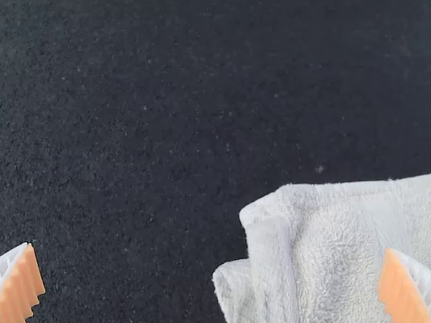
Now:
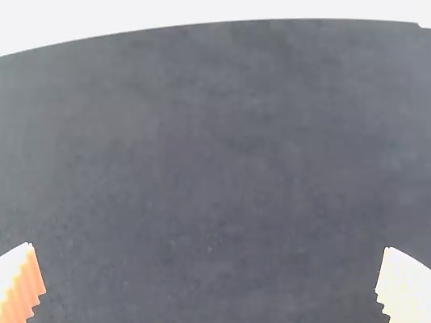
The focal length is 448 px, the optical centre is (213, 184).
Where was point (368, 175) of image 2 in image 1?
out of view
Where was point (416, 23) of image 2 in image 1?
out of view
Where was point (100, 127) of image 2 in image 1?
out of view
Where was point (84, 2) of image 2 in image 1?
out of view
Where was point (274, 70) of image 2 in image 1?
out of view
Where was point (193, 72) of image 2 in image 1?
out of view
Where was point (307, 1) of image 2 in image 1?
out of view
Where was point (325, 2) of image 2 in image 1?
out of view
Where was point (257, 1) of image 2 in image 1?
out of view
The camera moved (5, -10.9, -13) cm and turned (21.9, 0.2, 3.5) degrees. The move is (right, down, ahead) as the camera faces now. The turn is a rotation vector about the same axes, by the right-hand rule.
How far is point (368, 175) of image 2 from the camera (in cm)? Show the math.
Same point in image 1: out of view, so can't triangulate
Estimated depth ≈ 53.1 cm
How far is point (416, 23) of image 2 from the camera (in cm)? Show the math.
Same point in image 1: out of view, so can't triangulate
Estimated depth ≈ 86.3 cm
